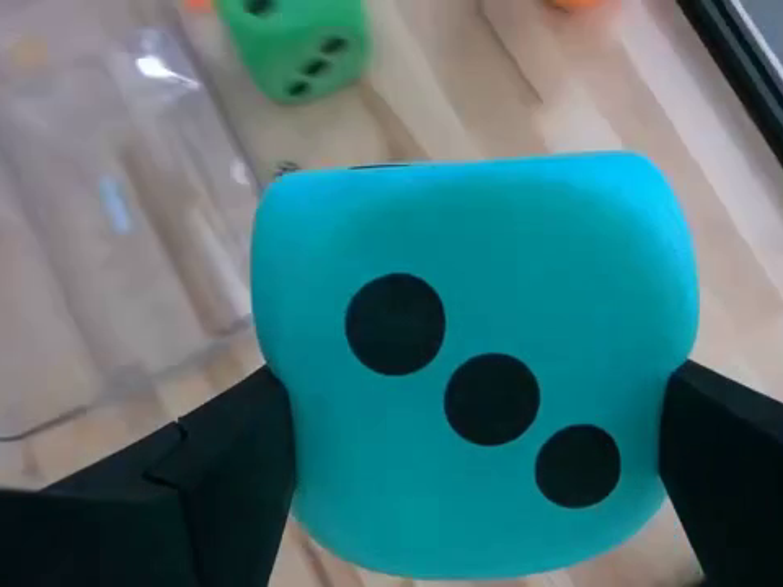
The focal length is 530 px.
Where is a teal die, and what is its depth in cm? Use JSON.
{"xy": [472, 359], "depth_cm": 8.9}
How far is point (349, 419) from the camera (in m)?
0.09
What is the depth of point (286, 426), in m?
0.09
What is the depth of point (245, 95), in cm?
36.7
